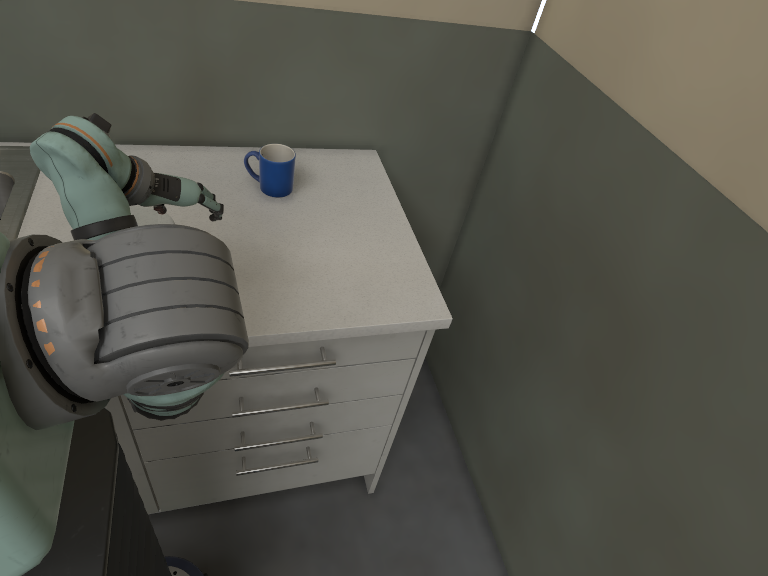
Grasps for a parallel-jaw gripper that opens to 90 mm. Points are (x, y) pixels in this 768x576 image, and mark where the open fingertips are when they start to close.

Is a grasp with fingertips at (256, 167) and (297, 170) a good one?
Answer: Yes

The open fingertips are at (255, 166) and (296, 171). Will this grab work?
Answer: Yes

